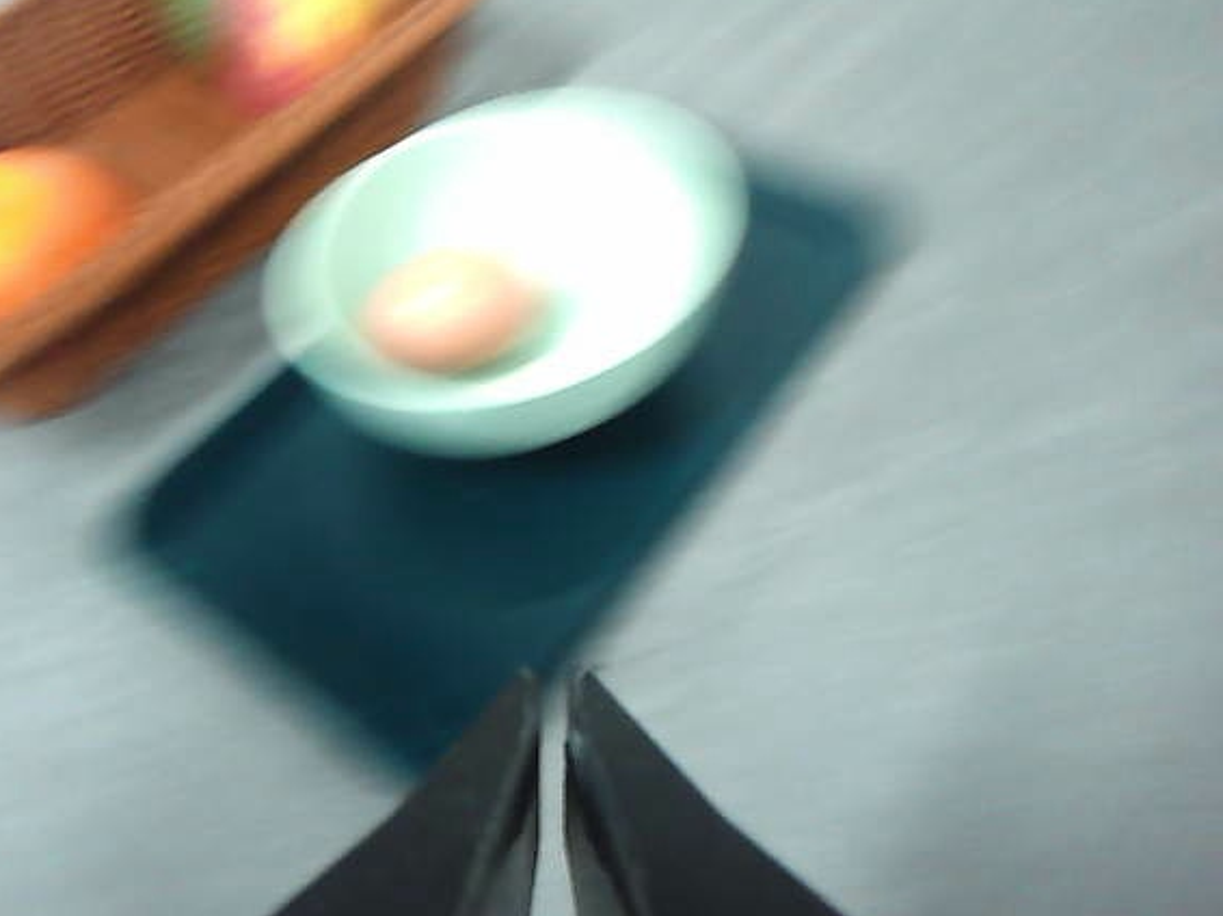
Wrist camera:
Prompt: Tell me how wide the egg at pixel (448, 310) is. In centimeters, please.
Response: approximately 4.9 cm

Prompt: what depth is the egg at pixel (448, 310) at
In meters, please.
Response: approximately 0.317 m

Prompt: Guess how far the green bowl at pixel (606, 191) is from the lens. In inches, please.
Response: approximately 13.5 in

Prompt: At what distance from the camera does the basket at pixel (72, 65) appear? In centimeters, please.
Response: approximately 45.3 cm

